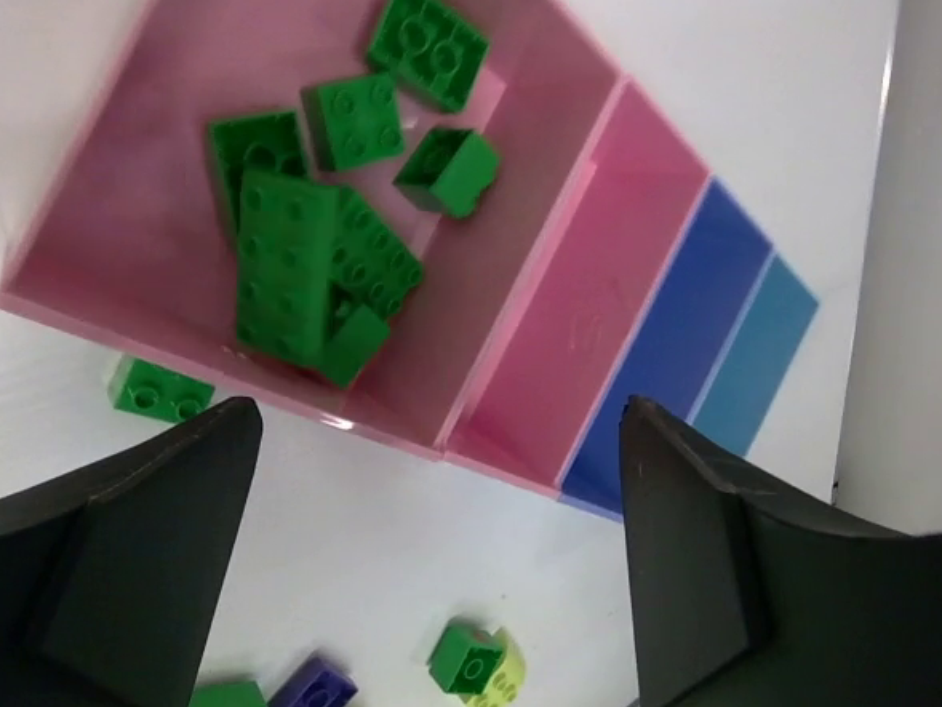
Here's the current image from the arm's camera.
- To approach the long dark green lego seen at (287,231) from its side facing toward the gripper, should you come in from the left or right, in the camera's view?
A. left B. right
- B
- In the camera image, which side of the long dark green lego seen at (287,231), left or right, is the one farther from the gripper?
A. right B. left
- B
